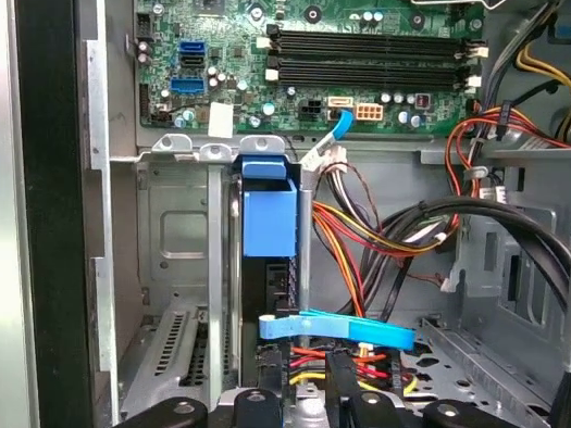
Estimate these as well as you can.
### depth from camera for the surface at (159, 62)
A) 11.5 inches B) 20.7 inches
A)

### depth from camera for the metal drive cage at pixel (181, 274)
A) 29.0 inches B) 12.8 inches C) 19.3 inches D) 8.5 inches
B)

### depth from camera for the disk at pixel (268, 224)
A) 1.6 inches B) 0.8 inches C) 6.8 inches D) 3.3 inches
C)

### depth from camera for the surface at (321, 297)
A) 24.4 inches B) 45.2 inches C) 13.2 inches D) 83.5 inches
C)

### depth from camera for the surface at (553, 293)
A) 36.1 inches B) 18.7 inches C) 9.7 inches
C)

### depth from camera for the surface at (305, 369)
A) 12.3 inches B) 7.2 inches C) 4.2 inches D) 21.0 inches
B)

